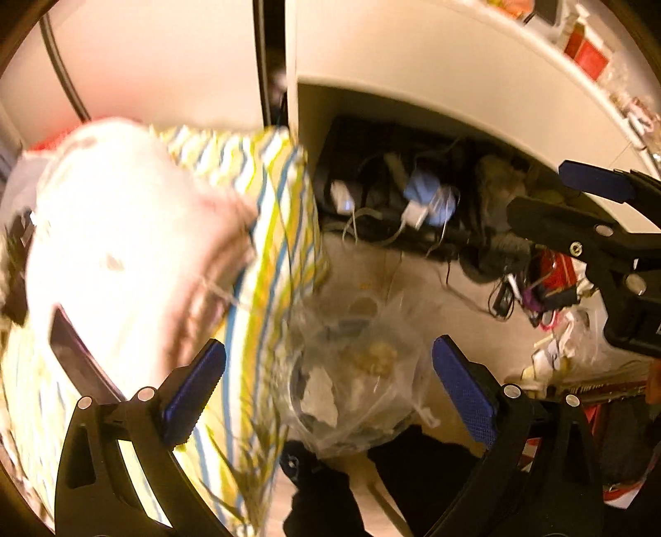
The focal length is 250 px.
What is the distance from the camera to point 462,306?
79.1 cm

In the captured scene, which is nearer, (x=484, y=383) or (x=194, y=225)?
(x=484, y=383)

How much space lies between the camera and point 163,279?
186mm

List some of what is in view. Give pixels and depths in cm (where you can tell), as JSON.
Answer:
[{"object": "beige floor", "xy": [413, 289], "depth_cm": 80.3}, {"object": "clear plastic trash bag", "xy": [355, 380]}, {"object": "striped yellow-and-blue bedsheet", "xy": [269, 248], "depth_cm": 36.1}]

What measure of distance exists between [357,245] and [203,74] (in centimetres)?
67.9

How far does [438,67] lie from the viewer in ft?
0.736

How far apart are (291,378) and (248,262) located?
21.3 cm

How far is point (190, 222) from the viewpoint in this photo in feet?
0.732

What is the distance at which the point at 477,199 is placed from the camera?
2.376 ft

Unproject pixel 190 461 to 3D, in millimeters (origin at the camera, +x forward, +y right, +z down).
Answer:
(230, -187, 262)

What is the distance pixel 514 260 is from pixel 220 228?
2.671 feet

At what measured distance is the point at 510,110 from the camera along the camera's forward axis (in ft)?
0.781

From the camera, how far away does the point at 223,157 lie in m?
0.416

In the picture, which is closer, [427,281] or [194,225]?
[194,225]

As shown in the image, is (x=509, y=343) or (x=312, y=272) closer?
(x=312, y=272)

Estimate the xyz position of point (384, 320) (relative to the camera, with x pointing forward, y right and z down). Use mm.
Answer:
(397, 91, 84)

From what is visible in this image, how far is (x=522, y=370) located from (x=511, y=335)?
0.160 meters

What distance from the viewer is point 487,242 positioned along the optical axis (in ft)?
2.141
